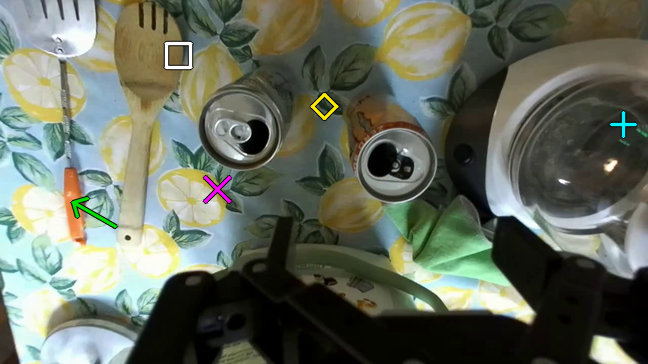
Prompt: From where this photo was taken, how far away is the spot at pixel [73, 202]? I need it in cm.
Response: 42.0 centimeters

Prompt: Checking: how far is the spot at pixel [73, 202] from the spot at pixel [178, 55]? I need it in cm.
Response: 21.2 centimeters

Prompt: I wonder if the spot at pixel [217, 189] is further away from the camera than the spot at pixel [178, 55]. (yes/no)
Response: yes

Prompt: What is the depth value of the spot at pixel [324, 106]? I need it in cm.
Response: 38.4 centimeters

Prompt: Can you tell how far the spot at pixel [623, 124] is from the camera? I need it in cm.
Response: 28.0 centimeters

